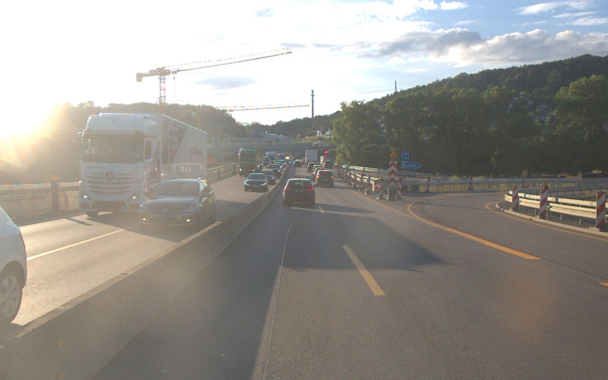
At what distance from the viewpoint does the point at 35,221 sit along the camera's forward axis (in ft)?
23.5

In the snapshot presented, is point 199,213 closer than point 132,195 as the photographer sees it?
Yes

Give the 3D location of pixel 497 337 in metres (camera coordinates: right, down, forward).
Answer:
(1.96, 1.42, 6.13)

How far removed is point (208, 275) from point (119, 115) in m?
17.7

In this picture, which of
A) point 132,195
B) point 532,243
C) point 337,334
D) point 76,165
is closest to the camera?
point 337,334

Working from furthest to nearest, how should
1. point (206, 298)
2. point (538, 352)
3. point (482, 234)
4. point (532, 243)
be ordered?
point (482, 234)
point (532, 243)
point (206, 298)
point (538, 352)

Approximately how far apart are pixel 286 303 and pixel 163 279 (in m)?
1.59

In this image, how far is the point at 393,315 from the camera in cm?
713

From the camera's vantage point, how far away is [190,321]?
6.76 meters

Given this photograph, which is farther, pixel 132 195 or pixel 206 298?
pixel 132 195

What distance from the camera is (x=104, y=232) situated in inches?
672

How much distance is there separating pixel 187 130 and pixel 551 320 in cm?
2677

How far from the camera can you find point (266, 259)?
39.1 feet

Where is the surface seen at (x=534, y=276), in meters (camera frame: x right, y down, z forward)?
(3.85, 1.37, 10.05)

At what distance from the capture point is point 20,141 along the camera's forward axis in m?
45.4

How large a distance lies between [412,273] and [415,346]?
14.9 ft

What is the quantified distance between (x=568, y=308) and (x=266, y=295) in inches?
153

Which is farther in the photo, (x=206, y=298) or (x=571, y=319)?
(x=206, y=298)

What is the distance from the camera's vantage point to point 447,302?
791 centimetres

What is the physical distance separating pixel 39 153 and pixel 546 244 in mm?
40567

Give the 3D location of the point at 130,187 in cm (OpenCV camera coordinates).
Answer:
(-672, -8, 2363)

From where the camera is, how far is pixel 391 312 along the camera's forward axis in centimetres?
720

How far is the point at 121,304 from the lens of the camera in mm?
5463
